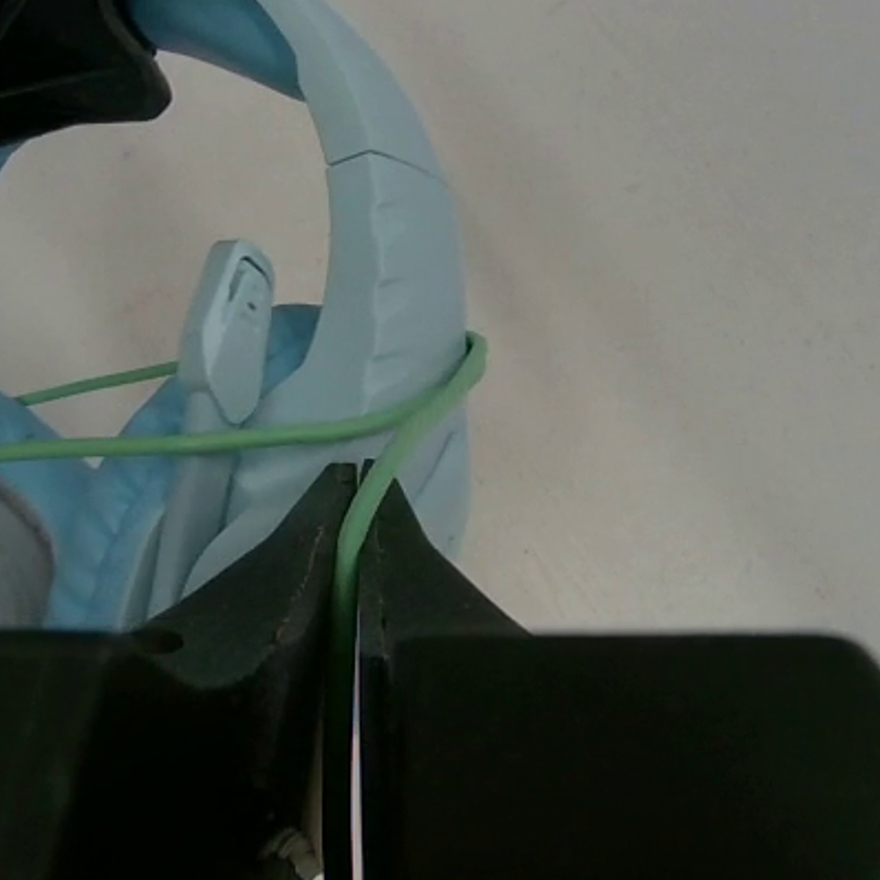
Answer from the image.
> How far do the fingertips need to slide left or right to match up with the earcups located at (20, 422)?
Left 8.9 cm
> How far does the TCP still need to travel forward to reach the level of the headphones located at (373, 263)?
4.2 cm
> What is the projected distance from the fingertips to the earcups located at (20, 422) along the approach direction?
4.9 cm
